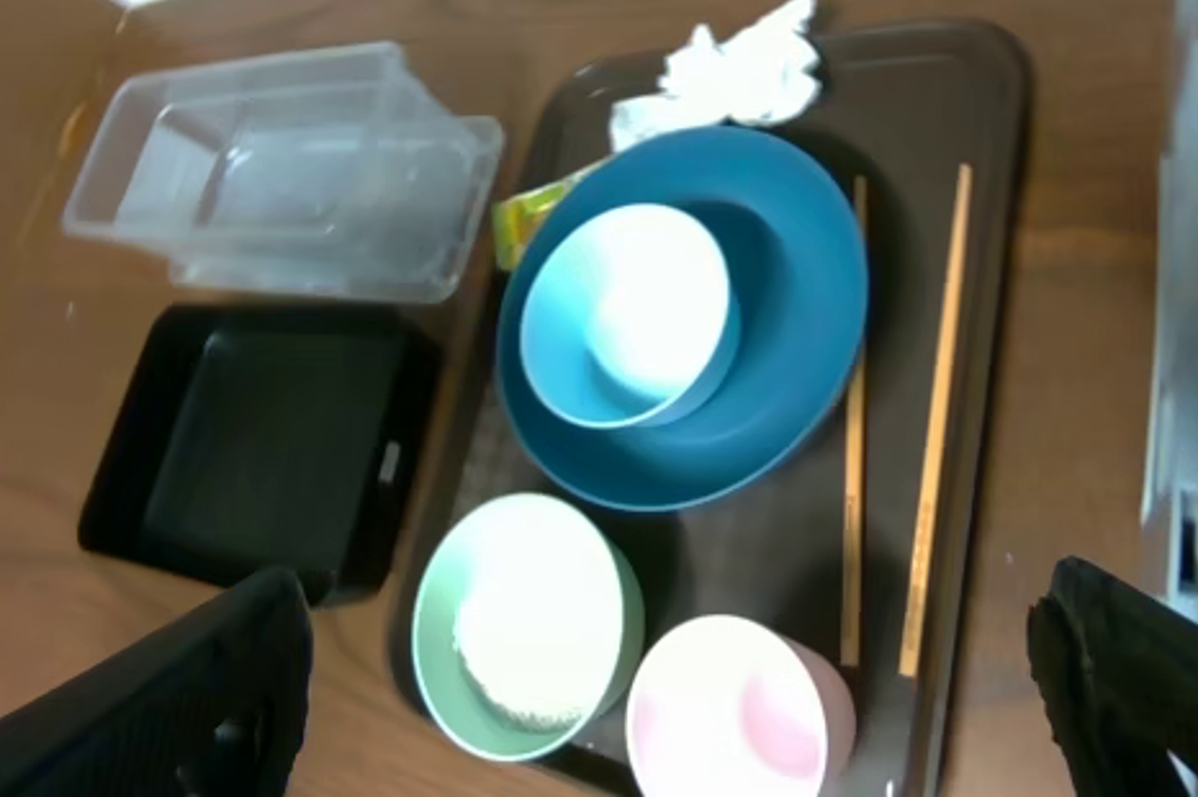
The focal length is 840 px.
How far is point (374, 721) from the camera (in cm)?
46.2
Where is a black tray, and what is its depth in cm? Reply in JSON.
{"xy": [919, 111], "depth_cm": 43.9}
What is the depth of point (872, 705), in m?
0.35
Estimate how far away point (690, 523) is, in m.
0.42
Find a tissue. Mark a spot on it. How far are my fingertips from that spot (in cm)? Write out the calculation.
Where the fingertips would meet: at (656, 637), depth ≈ 9.5 cm
Tissue: at (744, 80), depth ≈ 46.8 cm
Forward = object depth - fingertip depth = 46.8 - 9.5 = 37.3 cm
Right of the fingertips ≈ 4.8 cm
Down from the fingertips ≈ -17.5 cm
Straight-line distance = sqrt(forward^2 + right^2 + down^2) = sqrt(37.3^2 + 4.8^2 + (-17.5)^2) = 41.5 cm
